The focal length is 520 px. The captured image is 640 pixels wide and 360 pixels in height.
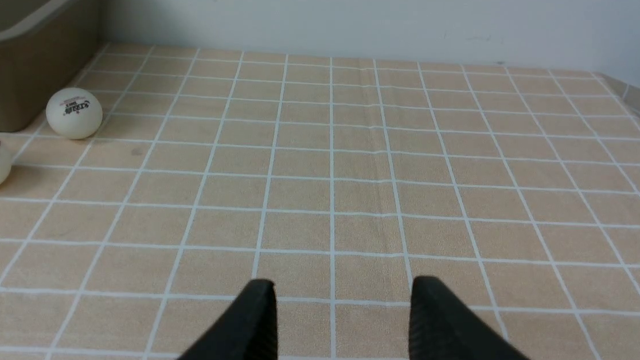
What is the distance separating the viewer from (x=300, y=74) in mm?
535

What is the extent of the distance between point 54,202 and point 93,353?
134 millimetres

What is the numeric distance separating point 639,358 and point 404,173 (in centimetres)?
19.5

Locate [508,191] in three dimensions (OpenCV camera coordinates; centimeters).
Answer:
(14.4, 0.9, 39.5)

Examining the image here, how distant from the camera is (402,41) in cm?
56.7

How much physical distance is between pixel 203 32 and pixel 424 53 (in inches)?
9.54

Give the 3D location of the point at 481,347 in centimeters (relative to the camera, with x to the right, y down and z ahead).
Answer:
(2.6, 2.7, 8.4)

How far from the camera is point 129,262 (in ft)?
1.050

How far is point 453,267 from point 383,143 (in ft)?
0.472

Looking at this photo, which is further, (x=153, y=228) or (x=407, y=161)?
(x=407, y=161)

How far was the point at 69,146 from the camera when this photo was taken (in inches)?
16.28

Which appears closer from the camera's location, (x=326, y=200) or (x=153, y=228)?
(x=153, y=228)

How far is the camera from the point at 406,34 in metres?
0.562

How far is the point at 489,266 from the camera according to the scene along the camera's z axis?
332 millimetres

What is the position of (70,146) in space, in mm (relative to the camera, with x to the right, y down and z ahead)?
(-196, -26, 414)

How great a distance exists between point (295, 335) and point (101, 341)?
10.1 cm

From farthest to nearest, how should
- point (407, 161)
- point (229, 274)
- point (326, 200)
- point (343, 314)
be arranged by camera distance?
point (407, 161) → point (326, 200) → point (229, 274) → point (343, 314)

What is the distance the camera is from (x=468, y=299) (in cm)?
30.9

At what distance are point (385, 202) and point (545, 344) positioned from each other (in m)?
0.141

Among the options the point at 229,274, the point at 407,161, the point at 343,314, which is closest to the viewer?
the point at 343,314

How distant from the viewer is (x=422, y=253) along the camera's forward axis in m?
0.338

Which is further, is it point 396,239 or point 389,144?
point 389,144

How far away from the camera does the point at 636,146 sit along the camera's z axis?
1.504 ft
